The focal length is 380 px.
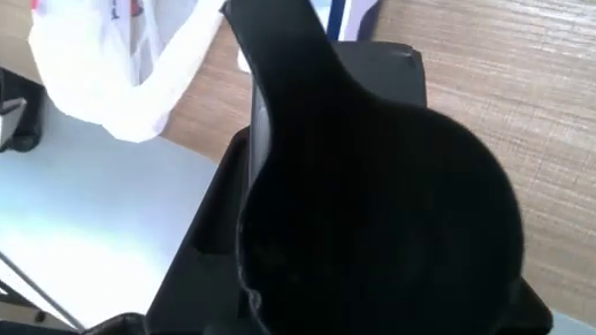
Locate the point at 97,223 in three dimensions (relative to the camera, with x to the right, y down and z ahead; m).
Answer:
(-0.938, 0.263, 1.737)

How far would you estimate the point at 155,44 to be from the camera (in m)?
0.417

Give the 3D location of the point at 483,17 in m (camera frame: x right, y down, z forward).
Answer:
(0.135, -0.109, 0.275)

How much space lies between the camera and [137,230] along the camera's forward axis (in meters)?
1.621

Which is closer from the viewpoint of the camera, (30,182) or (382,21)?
(382,21)

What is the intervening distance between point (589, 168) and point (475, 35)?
120mm

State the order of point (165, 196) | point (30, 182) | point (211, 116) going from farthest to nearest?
point (30, 182), point (165, 196), point (211, 116)

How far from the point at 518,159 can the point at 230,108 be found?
0.853ft

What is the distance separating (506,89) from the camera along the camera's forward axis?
0.273 m

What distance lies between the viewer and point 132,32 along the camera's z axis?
16.92 inches

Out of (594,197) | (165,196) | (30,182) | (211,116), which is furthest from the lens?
(30,182)

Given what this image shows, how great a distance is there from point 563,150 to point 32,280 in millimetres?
2480

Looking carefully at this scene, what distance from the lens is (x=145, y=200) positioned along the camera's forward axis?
158.0 centimetres

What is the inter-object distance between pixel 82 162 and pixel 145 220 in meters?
0.474

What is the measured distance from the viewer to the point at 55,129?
182.0 centimetres

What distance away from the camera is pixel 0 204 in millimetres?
2120

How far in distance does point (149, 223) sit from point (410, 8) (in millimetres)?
1521

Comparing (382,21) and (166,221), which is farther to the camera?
(166,221)

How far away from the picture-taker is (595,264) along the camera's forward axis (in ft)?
0.867

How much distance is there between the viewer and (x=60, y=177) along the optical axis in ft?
6.029

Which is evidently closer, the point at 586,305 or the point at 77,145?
the point at 586,305

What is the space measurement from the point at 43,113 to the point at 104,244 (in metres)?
0.759

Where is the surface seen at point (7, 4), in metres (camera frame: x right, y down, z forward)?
(-0.456, -0.256, 0.565)
